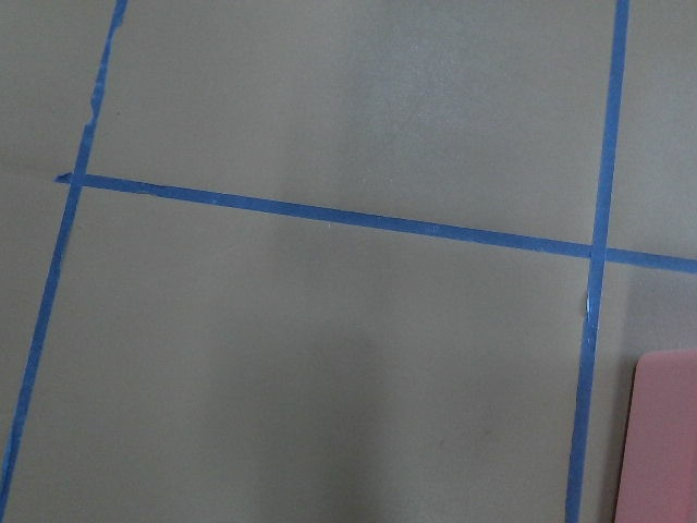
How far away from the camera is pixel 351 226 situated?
1.242ft

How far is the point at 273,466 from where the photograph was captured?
1.174 feet

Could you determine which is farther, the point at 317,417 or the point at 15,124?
the point at 15,124

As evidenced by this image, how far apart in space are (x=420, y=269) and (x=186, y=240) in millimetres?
179

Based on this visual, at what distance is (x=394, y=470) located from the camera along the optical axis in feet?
1.16

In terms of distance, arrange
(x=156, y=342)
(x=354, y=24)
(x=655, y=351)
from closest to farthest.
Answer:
(x=655, y=351) → (x=156, y=342) → (x=354, y=24)

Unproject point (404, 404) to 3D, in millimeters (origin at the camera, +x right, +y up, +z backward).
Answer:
(39, -103, -359)

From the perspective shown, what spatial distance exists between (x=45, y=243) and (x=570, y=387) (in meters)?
0.41

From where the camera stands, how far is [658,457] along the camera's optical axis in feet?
0.98

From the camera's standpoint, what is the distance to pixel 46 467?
368 millimetres

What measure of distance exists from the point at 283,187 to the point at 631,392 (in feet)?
0.95

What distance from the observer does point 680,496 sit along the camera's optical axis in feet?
0.88

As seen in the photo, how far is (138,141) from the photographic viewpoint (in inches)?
15.66

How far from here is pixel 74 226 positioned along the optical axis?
1.285ft

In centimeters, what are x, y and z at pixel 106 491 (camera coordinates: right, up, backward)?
(-17.6, -16.8, -36.3)

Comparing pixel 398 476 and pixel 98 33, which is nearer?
pixel 398 476

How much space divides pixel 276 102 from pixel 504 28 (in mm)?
188

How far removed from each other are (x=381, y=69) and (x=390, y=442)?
11.07 inches

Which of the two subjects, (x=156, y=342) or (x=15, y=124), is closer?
(x=156, y=342)

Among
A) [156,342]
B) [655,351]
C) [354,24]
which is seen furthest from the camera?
[354,24]

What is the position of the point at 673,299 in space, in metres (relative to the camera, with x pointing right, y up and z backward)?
(0.230, -0.028, -0.357)

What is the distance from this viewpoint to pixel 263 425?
1.189 feet

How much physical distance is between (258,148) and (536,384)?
26.9 centimetres
